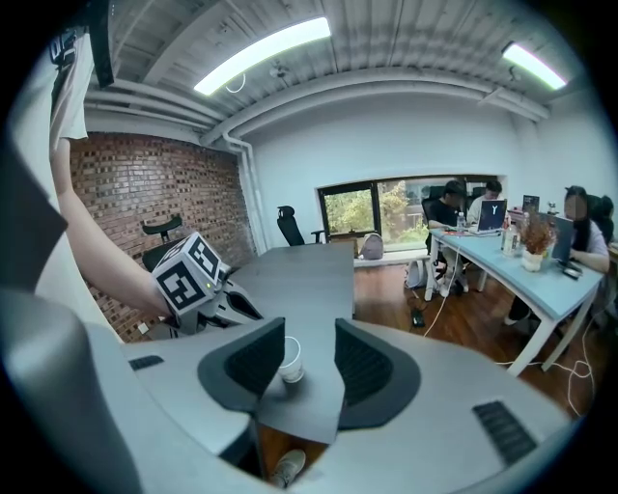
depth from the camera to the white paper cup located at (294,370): 0.2 m
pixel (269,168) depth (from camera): 2.2 m
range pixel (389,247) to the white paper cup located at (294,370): 2.5 m
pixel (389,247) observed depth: 2.3 m
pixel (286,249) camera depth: 1.3 m
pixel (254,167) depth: 2.1 m
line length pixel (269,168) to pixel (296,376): 2.6 m
